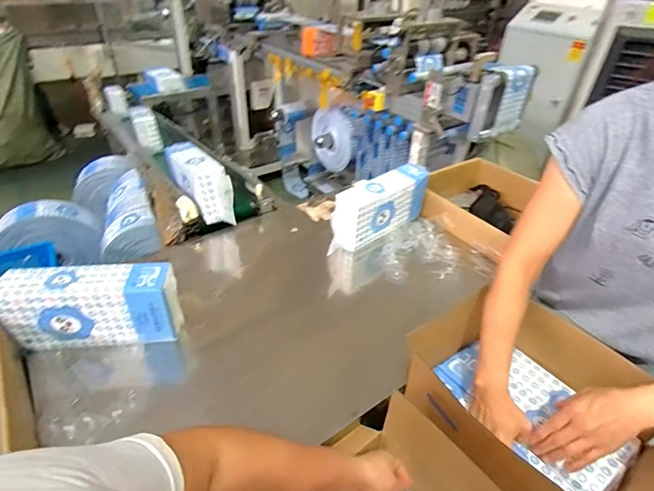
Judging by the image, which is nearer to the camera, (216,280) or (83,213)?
(216,280)

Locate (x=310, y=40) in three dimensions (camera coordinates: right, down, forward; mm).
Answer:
(-85, -1088, 2087)

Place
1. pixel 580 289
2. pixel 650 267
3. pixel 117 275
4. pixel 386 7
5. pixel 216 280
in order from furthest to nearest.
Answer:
1. pixel 386 7
2. pixel 216 280
3. pixel 117 275
4. pixel 580 289
5. pixel 650 267

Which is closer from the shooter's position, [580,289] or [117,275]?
[580,289]

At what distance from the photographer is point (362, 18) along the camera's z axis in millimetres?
1769

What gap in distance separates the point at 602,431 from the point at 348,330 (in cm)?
61.9

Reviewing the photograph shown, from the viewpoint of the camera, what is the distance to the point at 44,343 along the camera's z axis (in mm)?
813

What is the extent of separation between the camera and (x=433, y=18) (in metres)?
1.65

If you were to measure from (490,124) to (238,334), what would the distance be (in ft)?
3.88

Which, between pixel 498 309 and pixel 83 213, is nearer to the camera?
pixel 498 309

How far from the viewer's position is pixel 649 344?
68.3 cm

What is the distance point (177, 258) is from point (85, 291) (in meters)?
0.45

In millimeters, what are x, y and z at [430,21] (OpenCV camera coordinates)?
(431, -935, 1646)

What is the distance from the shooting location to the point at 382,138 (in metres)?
1.97

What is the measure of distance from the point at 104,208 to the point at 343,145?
131.7 centimetres

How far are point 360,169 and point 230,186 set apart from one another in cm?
117.4

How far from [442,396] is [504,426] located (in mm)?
107

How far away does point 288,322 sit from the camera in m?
1.06

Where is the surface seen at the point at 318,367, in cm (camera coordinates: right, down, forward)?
(-2.3, 32.7, 105.8)

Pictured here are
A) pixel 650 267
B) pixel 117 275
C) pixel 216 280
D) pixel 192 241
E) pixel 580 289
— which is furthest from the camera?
pixel 192 241

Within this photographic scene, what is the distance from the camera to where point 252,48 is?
8.420 feet

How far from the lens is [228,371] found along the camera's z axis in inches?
38.88

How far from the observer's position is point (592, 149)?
23.90 inches
